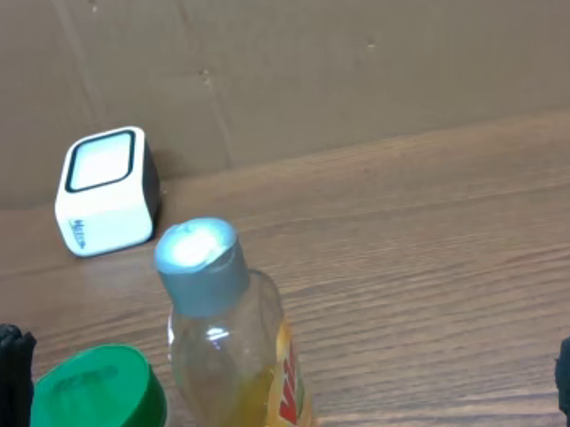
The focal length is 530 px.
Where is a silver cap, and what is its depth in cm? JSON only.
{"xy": [199, 256], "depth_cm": 18.4}
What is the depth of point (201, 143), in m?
0.652
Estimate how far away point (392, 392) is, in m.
0.308
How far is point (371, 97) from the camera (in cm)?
61.2
